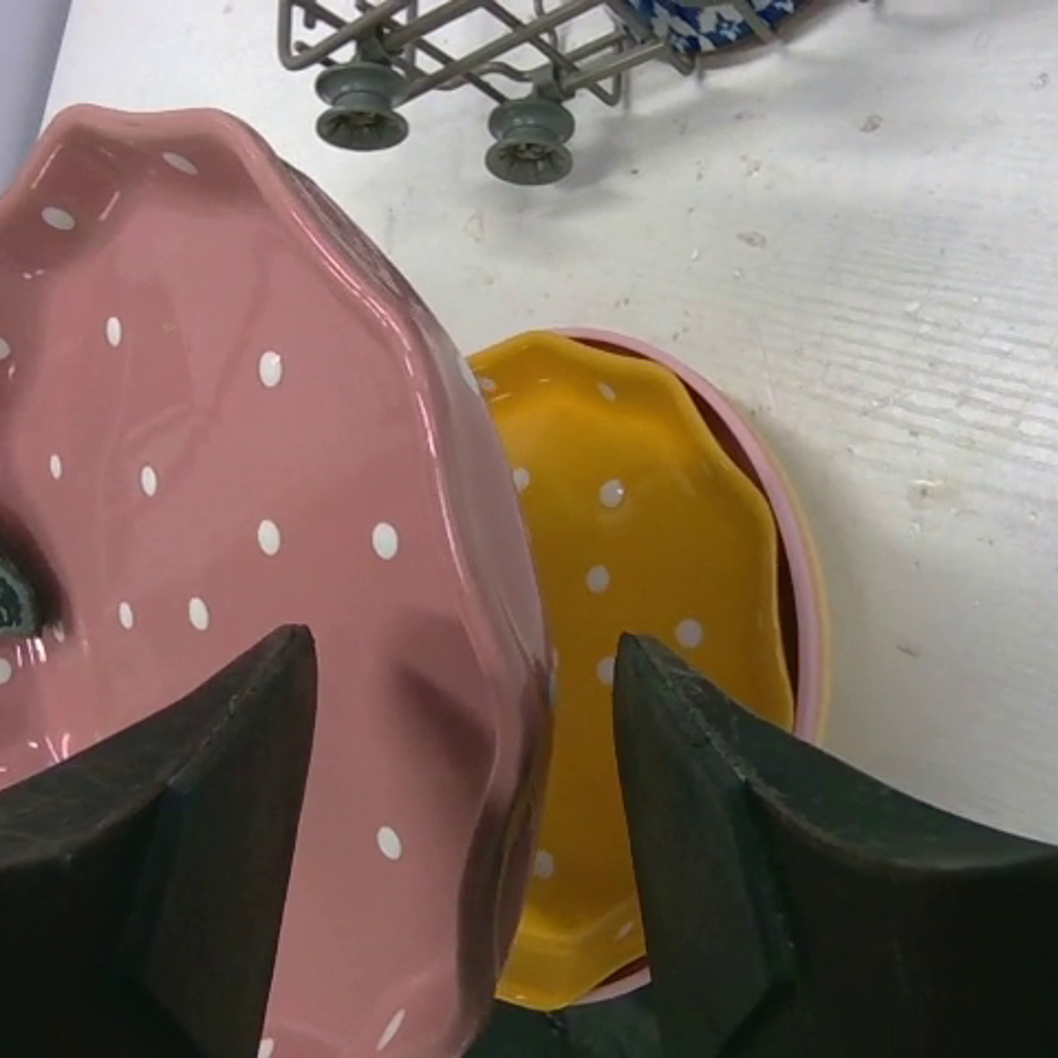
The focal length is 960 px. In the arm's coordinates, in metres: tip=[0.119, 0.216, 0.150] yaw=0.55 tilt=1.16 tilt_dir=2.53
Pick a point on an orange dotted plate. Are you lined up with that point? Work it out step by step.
Orange dotted plate: at (653, 527)
Where the gripper would land if lowered straight down: (460, 645)
Offset right in the image ≈ -0.042 m (measured in the arm's xy plane; from this camera angle, the point appears right of the landing spot)
Offset up in the image ≈ 0.034 m
Image right, in the arm's axes = (cos(yaw), sin(yaw)) = (cos(0.55), sin(0.55)) = (0.853, 0.523)
Image up, in the arm's axes = (-sin(yaw), cos(yaw)) = (-0.523, 0.853)
Move = offset right · image right + offset up · image up = -0.042 · (0.853, 0.523) + 0.034 · (-0.523, 0.853) = (-0.054, 0.007) m
New position = tip + move = (0.119, 0.216) + (-0.054, 0.007) = (0.065, 0.223) m
Distance to move = √((-0.054)² + 0.007²) = 0.054 m
Lined up (within 0.02 m)? 0.054 ≥ 0.02, so no
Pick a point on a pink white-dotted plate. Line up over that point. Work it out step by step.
Pink white-dotted plate: at (217, 441)
Where the gripper would land if lowered straight down: (460, 645)
Offset right in the image ≈ -0.057 m
Offset up in the image ≈ 0.039 m
Image right, in the arm's axes = (cos(yaw), sin(yaw)) = (cos(0.55), sin(0.55)) = (0.853, 0.523)
Image up, in the arm's axes = (-sin(yaw), cos(yaw)) = (-0.523, 0.853)
Move = offset right · image right + offset up · image up = -0.057 · (0.853, 0.523) + 0.039 · (-0.523, 0.853) = (-0.069, 0.003) m
New position = tip + move = (0.119, 0.216) + (-0.069, 0.003) = (0.050, 0.219) m
Distance to move = √((-0.069)² + 0.003²) = 0.069 m
Already lined up (within 0.02 m)? 0.069 ≥ 0.02, so no
